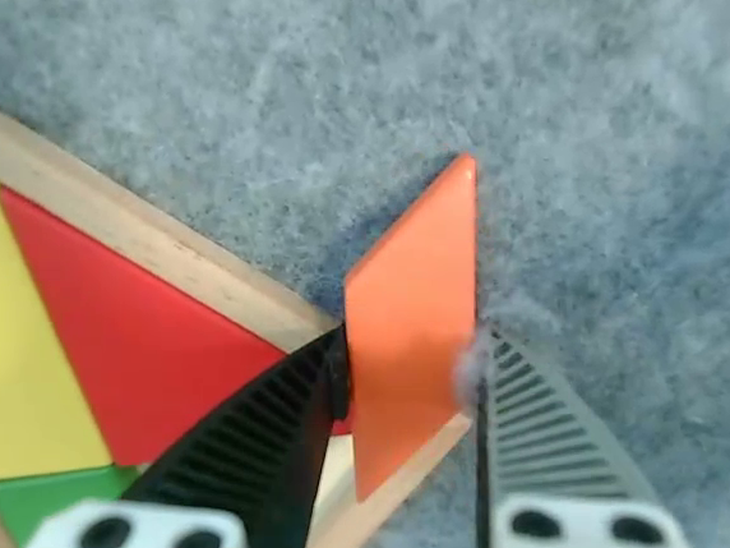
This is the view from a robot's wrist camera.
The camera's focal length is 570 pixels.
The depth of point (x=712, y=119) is ten centimetres.
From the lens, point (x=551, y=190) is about eleven centimetres away.
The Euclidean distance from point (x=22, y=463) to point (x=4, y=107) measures eight centimetres.
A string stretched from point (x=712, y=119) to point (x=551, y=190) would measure three centimetres.
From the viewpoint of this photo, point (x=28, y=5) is ten centimetres away.
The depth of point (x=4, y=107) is eleven centimetres.
